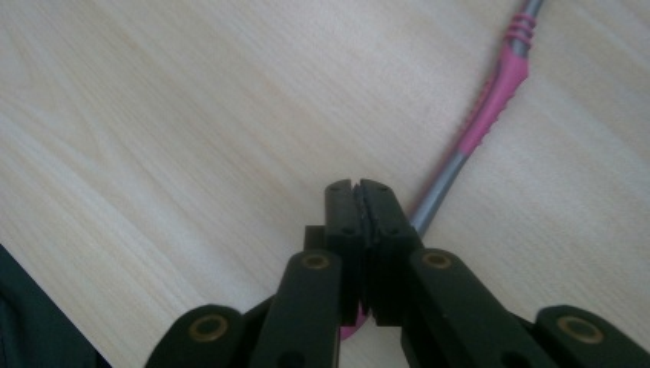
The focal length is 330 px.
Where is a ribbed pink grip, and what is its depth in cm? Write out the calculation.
Position in the image: (508, 75)
Opposite edges: (471, 152), (517, 55)
Span in the image = sqrt((517 - 471)^2 + (152 - 55)^2) = 107 px
Real span ≈ 3.8 cm
Depth = focal length * real span / span in the image = 330 * 3.8 / 107 = 11.7 cm
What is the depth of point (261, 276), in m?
0.14
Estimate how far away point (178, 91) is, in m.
0.14
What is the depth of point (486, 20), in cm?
12.4
